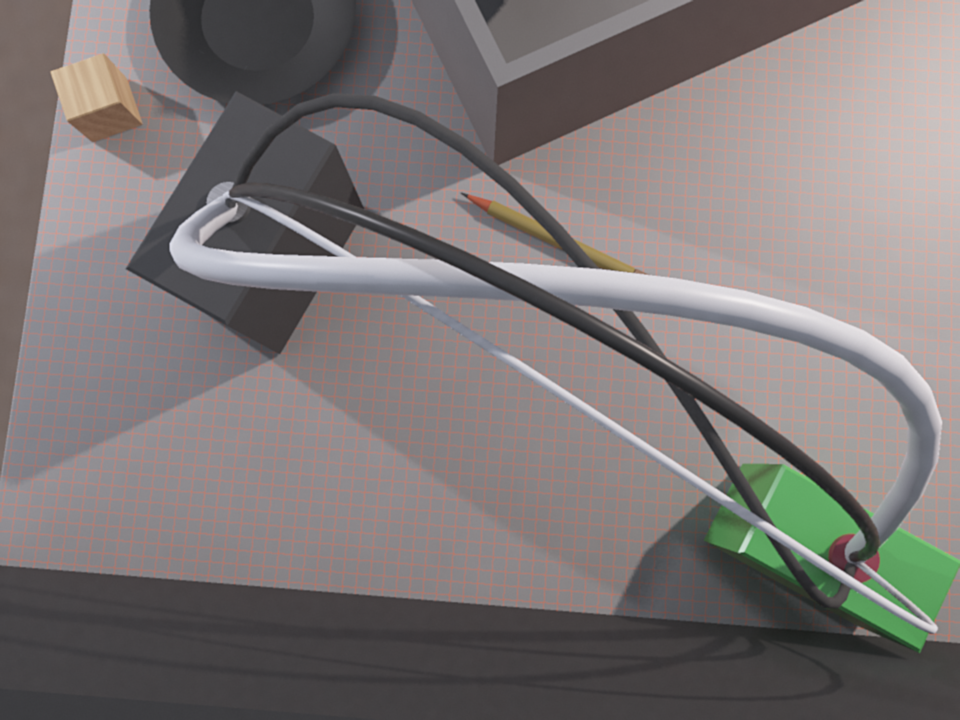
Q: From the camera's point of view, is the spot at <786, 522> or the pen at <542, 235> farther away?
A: pen at <542, 235>
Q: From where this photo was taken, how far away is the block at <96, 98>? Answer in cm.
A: 51.9
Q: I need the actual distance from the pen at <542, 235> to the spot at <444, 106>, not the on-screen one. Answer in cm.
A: 11.5
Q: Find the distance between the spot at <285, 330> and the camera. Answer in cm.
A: 51.8
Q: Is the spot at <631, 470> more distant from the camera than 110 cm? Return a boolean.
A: False
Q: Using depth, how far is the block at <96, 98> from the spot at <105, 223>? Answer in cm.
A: 8.1
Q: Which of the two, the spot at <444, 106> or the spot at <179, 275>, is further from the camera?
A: spot at <444, 106>
